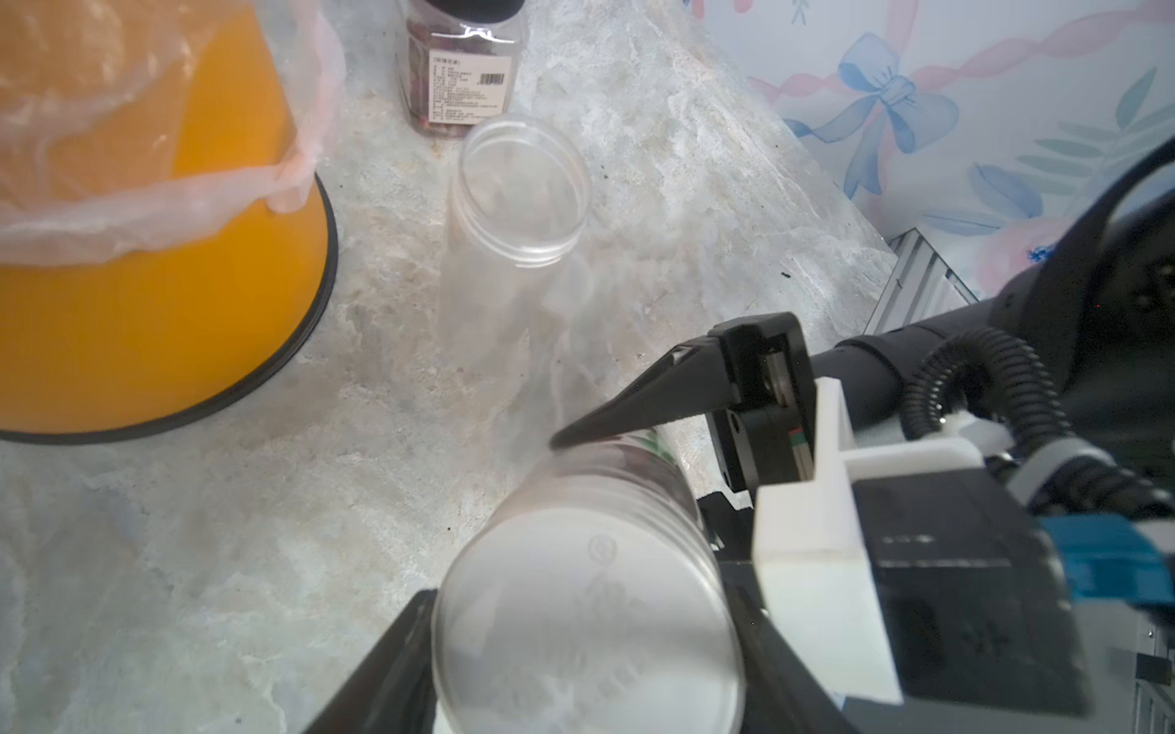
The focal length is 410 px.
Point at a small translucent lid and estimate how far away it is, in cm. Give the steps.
Location: (585, 630)
Edge pixels: (434, 618), (729, 618)
Apparent span = 729 − 434 = 295 px
Actual span ≈ 5.9 cm
Distance from the camera = focal length × actual span / apparent span = 410 × 5.9 / 295 = 8.2 cm
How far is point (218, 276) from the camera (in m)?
0.17
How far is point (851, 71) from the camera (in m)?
0.49
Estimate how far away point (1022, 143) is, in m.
0.44
